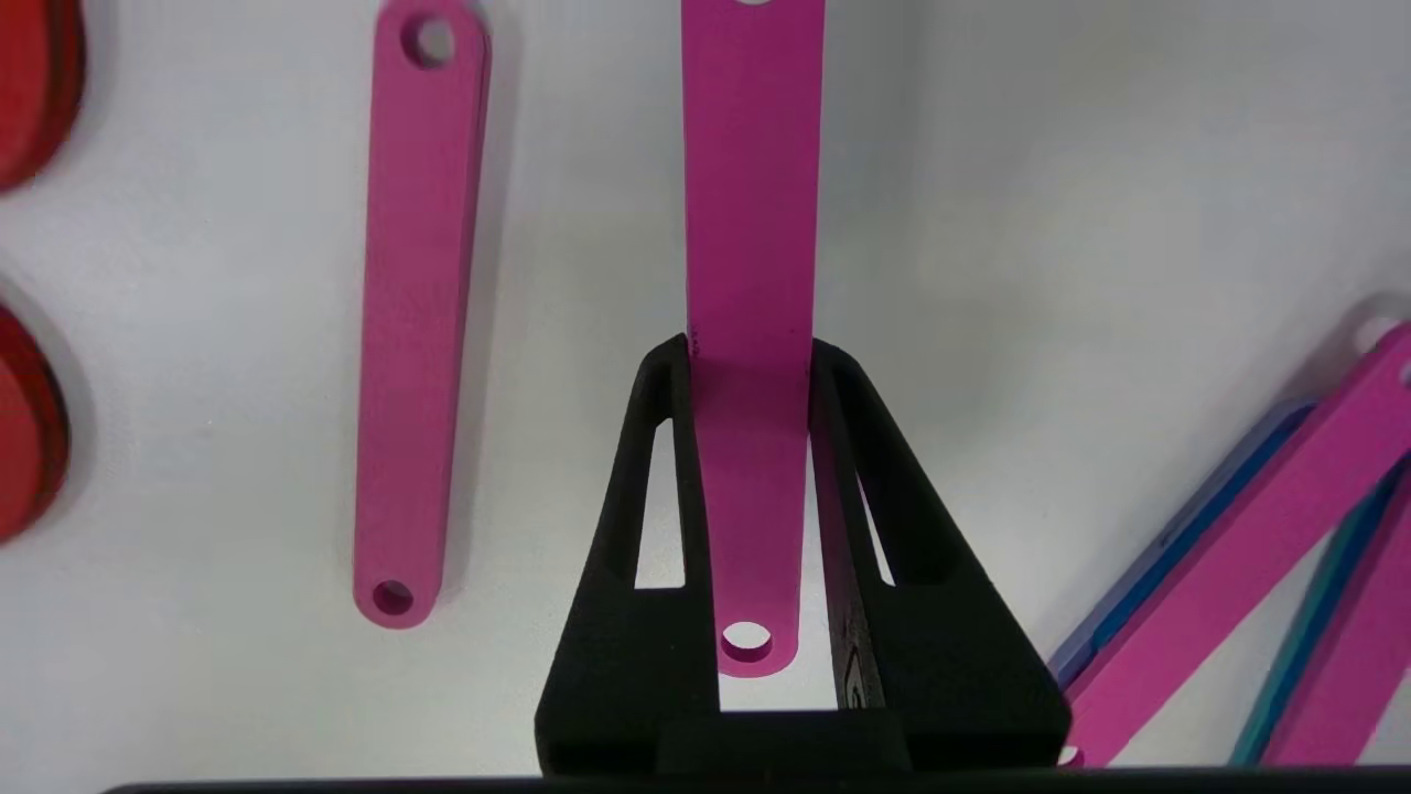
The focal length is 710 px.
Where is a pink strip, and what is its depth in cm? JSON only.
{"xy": [752, 45], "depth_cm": 9.9}
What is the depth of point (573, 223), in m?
0.138
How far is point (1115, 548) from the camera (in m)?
0.164
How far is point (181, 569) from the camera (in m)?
0.160
